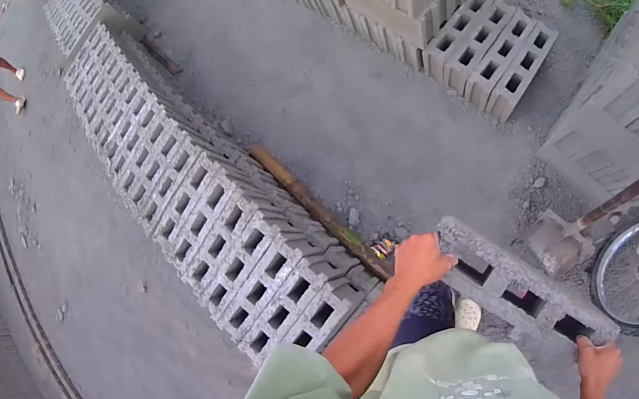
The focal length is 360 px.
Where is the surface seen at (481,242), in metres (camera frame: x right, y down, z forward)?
(0.269, 0.076, 0.551)

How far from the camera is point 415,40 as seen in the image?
3.669 feet

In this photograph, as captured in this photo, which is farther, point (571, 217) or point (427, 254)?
point (571, 217)

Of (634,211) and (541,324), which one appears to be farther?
(634,211)

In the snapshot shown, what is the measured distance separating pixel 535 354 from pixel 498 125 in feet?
3.10

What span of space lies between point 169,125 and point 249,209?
1.592 feet

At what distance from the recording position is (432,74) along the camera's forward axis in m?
1.33

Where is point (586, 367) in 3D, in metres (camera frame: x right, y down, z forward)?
(0.409, 0.294, 0.409)

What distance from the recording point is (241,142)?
1.66 meters

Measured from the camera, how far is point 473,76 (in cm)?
112.3

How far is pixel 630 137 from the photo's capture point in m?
0.61

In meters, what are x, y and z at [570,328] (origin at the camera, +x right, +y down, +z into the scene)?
(0.481, 0.278, 0.546)

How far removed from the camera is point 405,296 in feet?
1.67

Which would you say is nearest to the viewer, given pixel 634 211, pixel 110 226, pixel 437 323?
pixel 437 323

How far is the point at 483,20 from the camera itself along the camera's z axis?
1.13 meters

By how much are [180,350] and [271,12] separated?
1.83m

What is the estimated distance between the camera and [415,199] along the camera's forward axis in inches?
53.14

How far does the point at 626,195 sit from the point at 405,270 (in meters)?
0.62

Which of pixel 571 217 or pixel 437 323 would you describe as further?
pixel 571 217

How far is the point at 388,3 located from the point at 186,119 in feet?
3.13

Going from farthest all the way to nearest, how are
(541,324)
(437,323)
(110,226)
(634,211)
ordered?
(110,226) → (634,211) → (437,323) → (541,324)

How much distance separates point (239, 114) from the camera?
1.69 meters

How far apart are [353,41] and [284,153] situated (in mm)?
608
